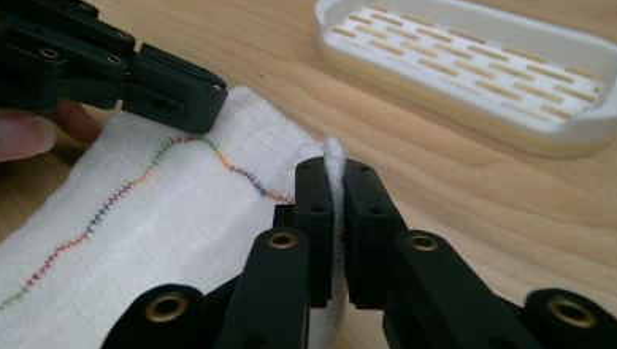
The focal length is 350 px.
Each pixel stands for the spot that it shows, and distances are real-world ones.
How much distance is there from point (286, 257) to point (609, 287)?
12.6cm

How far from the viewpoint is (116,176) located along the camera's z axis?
0.159m

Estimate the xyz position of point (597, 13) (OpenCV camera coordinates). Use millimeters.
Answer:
(187, -105, 225)

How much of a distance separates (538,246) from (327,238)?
101 millimetres

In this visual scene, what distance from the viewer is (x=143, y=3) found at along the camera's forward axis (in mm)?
277

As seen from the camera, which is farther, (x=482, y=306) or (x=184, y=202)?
(x=184, y=202)

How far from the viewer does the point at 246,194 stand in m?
0.144

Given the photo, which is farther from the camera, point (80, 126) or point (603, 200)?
point (80, 126)

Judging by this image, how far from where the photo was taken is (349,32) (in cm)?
20.6

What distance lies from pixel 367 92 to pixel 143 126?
0.390ft

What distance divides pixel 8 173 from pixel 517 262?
9.48 inches

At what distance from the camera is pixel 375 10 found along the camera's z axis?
0.718ft

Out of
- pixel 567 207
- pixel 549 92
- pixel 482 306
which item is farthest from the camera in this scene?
pixel 549 92

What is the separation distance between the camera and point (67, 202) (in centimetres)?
15.6

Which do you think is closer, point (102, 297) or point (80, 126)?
point (102, 297)

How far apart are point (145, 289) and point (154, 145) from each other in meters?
0.076

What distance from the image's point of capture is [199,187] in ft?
0.493

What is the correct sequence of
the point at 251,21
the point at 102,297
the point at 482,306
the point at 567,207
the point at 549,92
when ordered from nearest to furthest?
the point at 482,306, the point at 102,297, the point at 567,207, the point at 549,92, the point at 251,21

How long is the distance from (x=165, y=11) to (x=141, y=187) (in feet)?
0.579

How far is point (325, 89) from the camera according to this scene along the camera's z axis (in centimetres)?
19.7

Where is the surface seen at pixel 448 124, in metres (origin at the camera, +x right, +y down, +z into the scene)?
(0.070, -0.025, 0.174)

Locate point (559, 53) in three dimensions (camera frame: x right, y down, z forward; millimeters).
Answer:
(127, -61, 175)

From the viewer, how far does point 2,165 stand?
17.9cm
